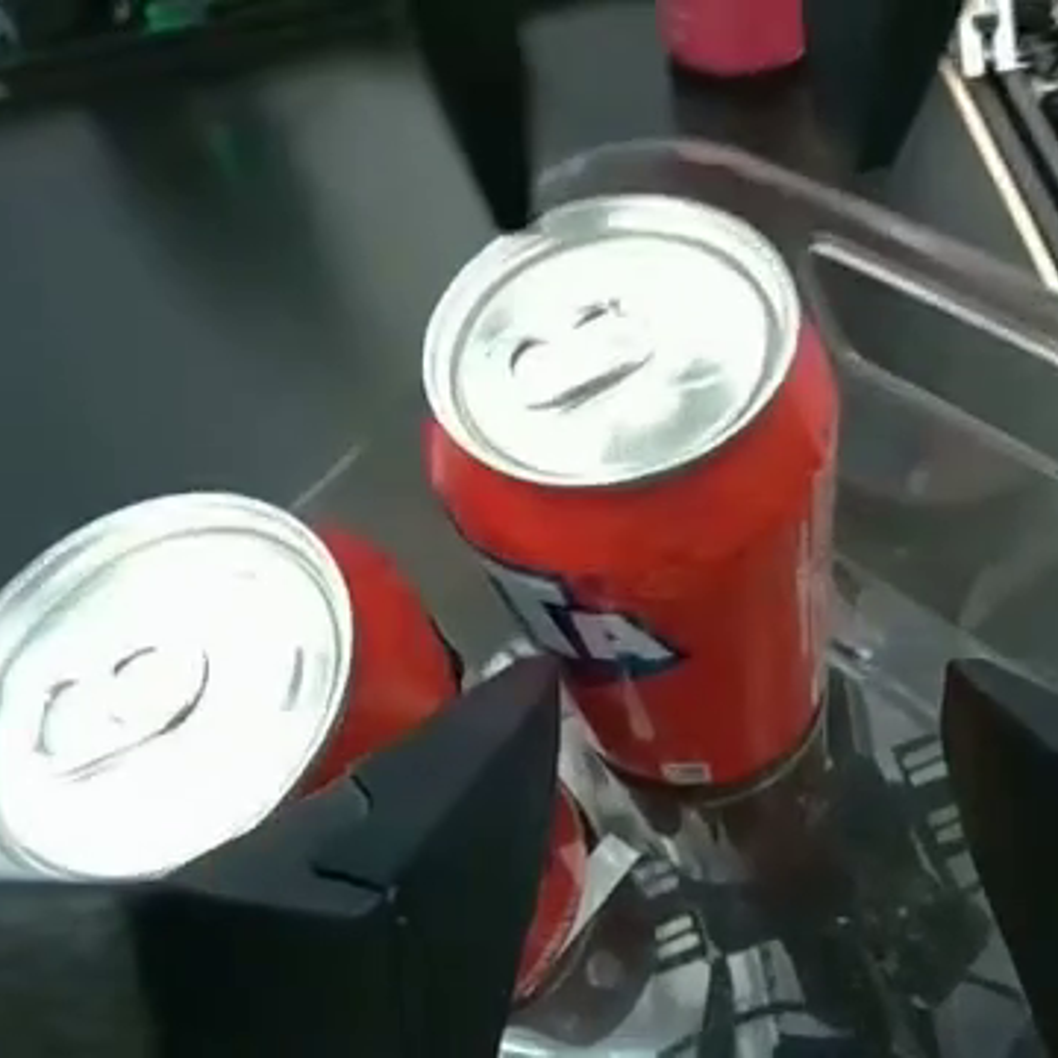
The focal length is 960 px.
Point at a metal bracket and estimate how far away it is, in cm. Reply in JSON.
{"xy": [985, 63], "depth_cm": 34.8}
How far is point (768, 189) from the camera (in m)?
0.332
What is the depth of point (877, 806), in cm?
22.2
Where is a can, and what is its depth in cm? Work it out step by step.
Location: (633, 395)
Opposite edges: (436, 490), (830, 490)
Span in pixels = 830 - 436 = 394 px
Physical span ≈ 5.4 cm
Depth = focal length · physical span / span in pixels = 960 · 5.4 / 394 = 13.2 cm
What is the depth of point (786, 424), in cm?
12.4
